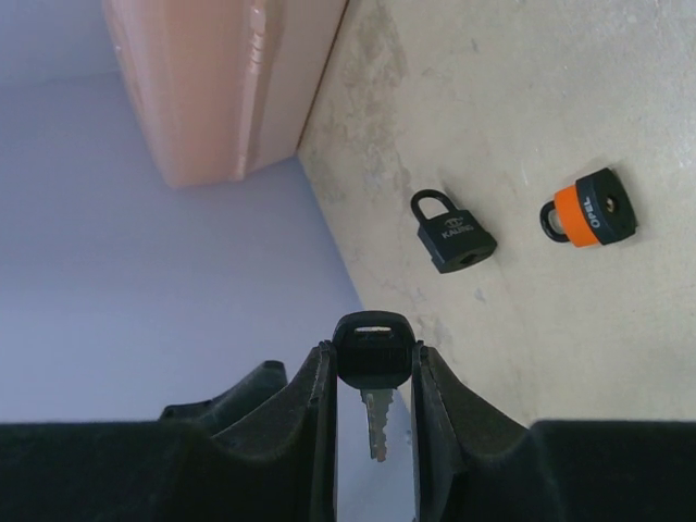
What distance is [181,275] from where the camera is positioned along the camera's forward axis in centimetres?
75.3

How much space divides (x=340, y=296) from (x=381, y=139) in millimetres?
345

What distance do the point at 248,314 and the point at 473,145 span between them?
19.37 inches

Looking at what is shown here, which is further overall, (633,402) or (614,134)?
(633,402)

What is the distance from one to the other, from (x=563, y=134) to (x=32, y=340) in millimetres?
718

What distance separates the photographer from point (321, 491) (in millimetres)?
90

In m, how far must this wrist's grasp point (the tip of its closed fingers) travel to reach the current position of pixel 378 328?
0.008

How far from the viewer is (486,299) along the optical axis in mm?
463

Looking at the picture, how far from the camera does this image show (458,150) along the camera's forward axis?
42.1 cm

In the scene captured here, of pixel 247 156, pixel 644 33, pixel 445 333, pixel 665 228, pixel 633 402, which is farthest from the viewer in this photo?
pixel 247 156

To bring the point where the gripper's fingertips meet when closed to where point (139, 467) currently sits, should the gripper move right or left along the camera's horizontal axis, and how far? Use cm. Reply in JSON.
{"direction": "left", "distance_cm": 2.4}

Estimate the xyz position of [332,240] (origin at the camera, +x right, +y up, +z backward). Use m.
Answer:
(-0.026, 0.035, -0.829)

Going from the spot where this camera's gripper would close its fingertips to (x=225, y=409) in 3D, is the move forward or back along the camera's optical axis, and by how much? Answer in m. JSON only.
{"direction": "forward", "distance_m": 0.162}

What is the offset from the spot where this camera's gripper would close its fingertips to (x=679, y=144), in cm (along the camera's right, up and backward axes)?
(17.3, 9.3, -9.9)

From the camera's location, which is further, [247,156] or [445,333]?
[247,156]

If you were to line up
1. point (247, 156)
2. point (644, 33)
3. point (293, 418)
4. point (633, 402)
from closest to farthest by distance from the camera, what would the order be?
point (293, 418), point (644, 33), point (633, 402), point (247, 156)

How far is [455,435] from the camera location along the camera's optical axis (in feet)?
0.244

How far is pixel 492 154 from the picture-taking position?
0.383 meters

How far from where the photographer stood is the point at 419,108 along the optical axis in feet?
1.485

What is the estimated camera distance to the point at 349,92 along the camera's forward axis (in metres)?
0.567

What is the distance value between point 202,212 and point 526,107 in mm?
574

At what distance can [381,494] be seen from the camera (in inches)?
30.80

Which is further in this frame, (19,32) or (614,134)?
(19,32)

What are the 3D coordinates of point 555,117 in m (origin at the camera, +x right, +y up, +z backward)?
(0.143, 0.098, -0.315)

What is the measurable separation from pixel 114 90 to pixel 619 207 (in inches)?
30.28

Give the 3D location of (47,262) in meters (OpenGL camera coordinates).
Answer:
(-0.428, -0.003, -0.705)

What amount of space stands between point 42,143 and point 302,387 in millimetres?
795
